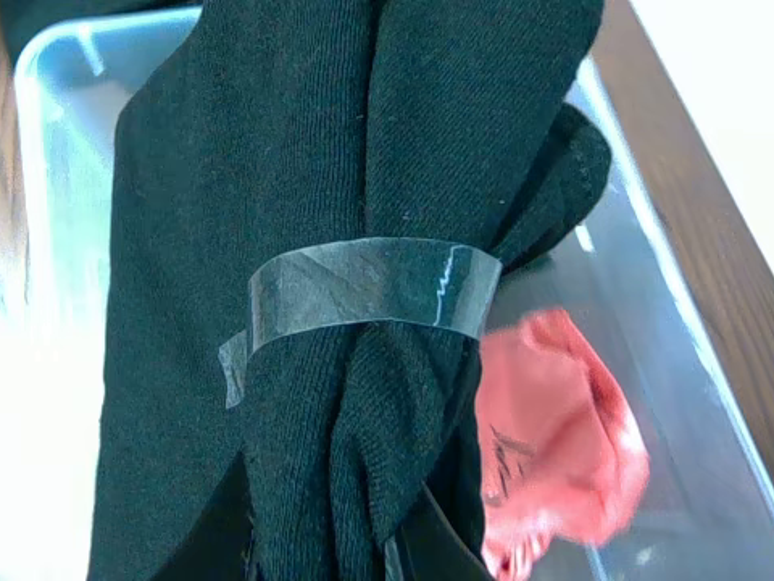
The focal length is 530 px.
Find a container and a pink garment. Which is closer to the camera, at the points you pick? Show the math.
Container: pixel (694, 549), depth ≈ 33.1 cm
Pink garment: pixel (565, 460), depth ≈ 27.3 cm
Compare the depths: 27.3 < 33.1
Closer: pink garment
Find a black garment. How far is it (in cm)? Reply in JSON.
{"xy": [342, 120], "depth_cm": 9.2}
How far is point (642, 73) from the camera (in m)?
0.44
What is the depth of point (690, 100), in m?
0.43
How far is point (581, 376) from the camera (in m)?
0.28
